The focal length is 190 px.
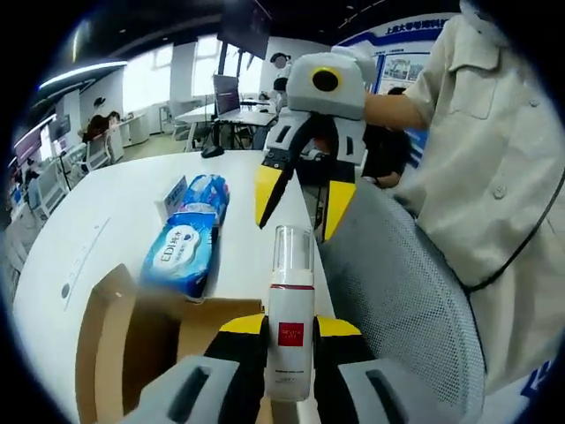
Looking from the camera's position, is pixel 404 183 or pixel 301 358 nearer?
pixel 301 358

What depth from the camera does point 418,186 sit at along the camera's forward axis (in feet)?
0.75

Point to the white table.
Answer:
(96, 213)

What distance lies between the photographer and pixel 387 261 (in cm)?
27.0

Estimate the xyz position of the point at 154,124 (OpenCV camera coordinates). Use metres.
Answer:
(-3.226, -2.482, 2.980)

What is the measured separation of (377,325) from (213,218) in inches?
13.95

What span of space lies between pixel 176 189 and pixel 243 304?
33.9cm

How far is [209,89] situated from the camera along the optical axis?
289.8cm

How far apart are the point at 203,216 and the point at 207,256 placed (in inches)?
3.95

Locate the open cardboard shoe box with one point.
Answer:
(115, 344)

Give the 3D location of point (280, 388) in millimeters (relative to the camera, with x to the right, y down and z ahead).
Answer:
(-7, 98, 84)

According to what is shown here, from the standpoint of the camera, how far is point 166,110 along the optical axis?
285.6 cm

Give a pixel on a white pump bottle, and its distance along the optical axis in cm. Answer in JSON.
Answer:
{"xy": [290, 319], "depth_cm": 9.7}

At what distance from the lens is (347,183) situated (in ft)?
0.45

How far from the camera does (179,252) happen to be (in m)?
0.27

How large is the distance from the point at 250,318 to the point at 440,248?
23.5 centimetres

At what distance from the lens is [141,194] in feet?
1.40

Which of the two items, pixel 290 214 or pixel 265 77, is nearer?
pixel 290 214

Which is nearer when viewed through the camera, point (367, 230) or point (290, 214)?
point (367, 230)

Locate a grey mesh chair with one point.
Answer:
(397, 309)

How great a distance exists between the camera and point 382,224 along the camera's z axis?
0.29 metres
